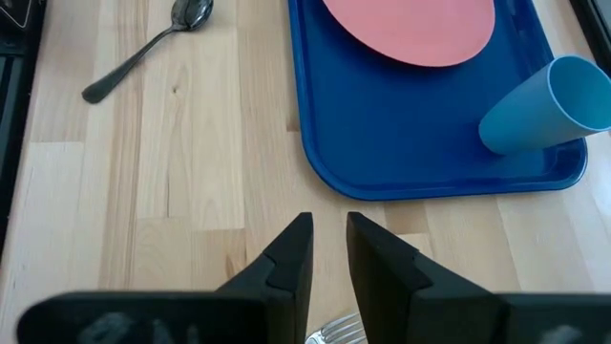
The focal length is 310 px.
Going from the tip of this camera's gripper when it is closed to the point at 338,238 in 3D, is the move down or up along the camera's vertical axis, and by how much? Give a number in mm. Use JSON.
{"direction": "down", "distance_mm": 46}

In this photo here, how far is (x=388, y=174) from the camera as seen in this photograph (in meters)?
0.34

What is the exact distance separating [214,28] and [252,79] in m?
0.08

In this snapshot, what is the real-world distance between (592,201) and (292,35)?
42.3 centimetres

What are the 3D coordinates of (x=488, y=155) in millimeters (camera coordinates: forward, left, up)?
(371, -220, 22)

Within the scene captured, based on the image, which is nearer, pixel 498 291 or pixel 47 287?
pixel 47 287

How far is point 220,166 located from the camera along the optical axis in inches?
12.05

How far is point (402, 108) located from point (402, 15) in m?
0.14

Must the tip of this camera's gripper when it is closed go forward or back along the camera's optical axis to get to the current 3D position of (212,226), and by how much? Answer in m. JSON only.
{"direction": "forward", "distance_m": 0.181}

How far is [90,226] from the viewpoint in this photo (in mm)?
270

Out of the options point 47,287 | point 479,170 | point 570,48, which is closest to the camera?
point 47,287

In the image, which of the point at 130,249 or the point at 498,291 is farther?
the point at 498,291

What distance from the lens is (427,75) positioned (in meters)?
0.39

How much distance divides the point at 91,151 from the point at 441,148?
36.8 cm

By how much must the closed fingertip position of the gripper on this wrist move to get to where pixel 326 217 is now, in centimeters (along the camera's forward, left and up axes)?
(20.3, -0.9, -2.6)

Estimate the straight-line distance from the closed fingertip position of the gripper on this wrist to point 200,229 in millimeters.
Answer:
211

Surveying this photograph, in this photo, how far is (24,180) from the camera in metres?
0.27

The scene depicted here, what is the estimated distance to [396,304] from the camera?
0.222 feet

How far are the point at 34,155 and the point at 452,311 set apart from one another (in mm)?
355

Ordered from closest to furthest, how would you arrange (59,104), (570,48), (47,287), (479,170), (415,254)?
(415,254) < (47,287) < (59,104) < (479,170) < (570,48)

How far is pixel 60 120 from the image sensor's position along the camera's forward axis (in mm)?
289

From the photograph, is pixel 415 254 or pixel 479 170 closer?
pixel 415 254

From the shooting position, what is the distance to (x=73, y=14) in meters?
0.32

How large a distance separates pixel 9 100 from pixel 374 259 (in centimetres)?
36.6

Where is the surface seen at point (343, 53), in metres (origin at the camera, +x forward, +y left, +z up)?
(0.369, -0.044, 0.144)

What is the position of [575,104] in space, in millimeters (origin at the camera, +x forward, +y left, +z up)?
(316, -278, 71)

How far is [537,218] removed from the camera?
36.2cm
